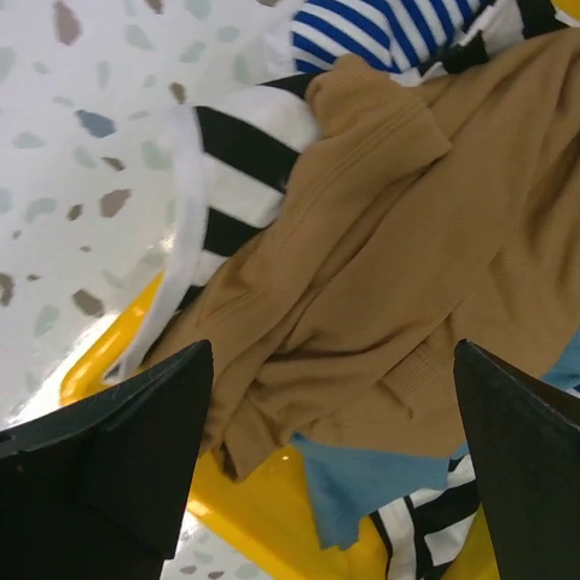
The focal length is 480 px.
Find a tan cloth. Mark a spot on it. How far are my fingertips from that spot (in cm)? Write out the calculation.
Where the fingertips would meet: pixel (332, 354), depth ≈ 14.9 cm
Tan cloth: pixel (474, 204), depth ≈ 19.5 cm
Forward = object depth - fingertip depth = 19.5 - 14.9 = 4.6 cm
Right of the fingertips ≈ 5.8 cm
Down from the fingertips ≈ -5.6 cm
Total distance = √(forward² + right² + down²) = √(4.6² + 5.8² + (-5.6)²) = 9.3 cm
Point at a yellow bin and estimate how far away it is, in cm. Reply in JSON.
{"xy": [261, 514], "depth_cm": 26.1}
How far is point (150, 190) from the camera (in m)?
0.272
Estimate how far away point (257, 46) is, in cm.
26.6
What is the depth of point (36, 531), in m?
0.063
